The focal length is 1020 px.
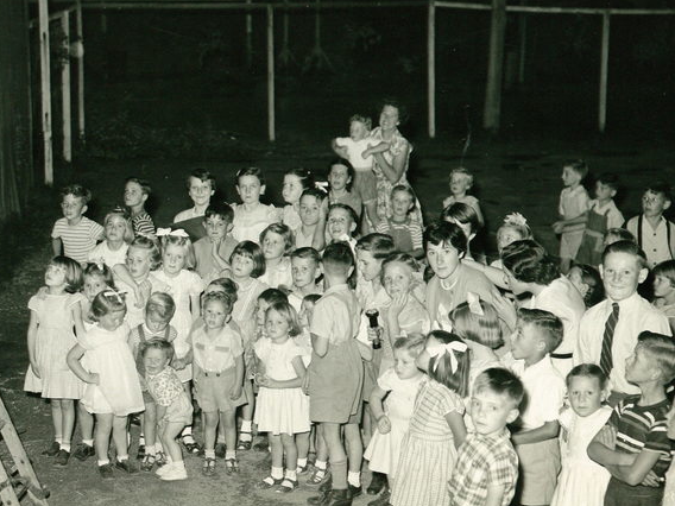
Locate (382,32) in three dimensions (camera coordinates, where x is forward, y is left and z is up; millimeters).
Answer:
(29852, -1305, 6468)

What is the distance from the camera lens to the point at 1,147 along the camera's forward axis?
12.2 m

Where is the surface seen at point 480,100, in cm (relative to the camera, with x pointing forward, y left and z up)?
(2456, -344, 367)

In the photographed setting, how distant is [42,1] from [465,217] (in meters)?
9.03

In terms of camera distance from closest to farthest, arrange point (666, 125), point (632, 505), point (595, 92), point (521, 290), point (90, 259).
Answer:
point (632, 505) < point (521, 290) < point (90, 259) < point (666, 125) < point (595, 92)

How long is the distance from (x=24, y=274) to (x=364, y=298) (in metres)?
5.47

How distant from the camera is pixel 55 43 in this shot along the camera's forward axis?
50.1 ft

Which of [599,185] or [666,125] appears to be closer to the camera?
[599,185]

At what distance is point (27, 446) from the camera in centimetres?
711

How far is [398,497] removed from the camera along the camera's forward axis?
17.6ft

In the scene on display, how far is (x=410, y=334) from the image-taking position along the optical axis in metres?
5.93

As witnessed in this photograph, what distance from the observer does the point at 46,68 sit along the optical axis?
14.0 meters

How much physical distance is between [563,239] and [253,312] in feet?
12.8

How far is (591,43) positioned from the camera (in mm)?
28774

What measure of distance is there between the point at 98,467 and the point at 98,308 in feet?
3.63

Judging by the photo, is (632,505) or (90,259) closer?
(632,505)

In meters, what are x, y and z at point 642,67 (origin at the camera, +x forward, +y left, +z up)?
(27.54, -8.16, 4.98)

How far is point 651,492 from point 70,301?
3880 millimetres

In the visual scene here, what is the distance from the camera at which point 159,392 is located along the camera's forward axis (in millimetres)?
6549

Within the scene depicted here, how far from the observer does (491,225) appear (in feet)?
43.0

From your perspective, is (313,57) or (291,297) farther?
(313,57)

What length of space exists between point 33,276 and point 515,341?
276 inches

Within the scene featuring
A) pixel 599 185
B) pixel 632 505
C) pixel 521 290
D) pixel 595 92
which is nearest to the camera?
pixel 632 505
